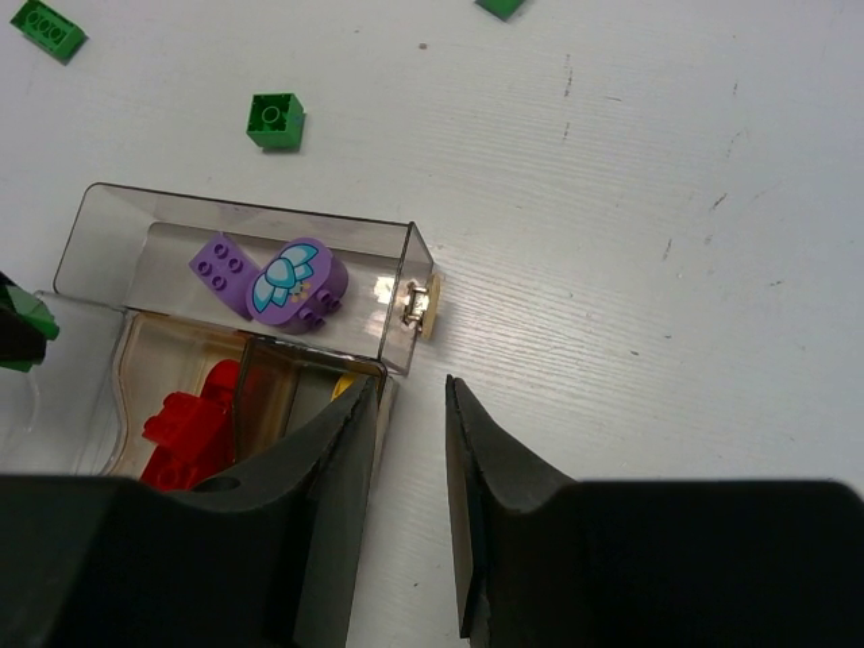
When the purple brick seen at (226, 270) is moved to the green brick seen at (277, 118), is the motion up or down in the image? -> up
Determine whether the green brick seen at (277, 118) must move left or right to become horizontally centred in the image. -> right
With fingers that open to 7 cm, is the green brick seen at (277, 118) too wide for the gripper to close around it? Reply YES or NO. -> NO
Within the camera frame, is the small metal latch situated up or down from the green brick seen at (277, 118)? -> down
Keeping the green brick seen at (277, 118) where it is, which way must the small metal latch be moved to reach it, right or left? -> left
